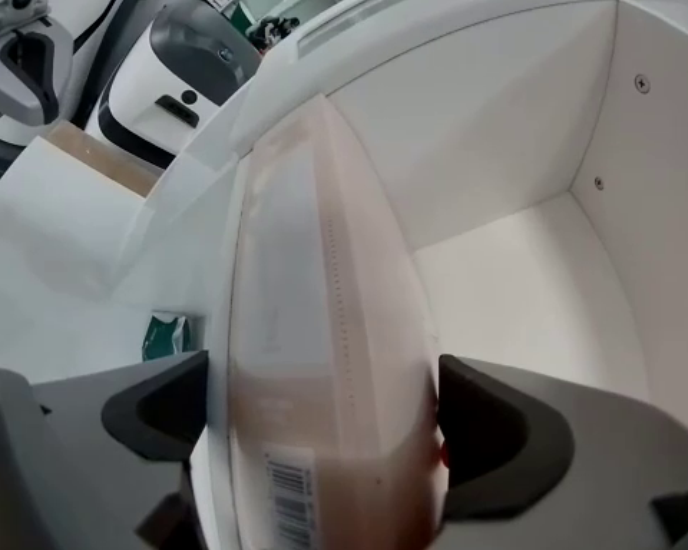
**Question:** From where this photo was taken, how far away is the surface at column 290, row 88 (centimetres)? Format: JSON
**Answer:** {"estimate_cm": 10.2}

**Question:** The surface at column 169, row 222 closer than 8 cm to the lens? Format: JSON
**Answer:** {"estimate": false}

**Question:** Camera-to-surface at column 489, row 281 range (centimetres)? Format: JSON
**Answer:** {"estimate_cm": 23.1}

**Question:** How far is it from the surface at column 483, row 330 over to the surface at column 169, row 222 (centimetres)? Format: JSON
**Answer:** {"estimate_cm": 35.2}

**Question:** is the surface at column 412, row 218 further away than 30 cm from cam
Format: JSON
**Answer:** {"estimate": false}

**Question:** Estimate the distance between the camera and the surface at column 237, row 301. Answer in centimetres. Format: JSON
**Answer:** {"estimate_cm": 7.7}

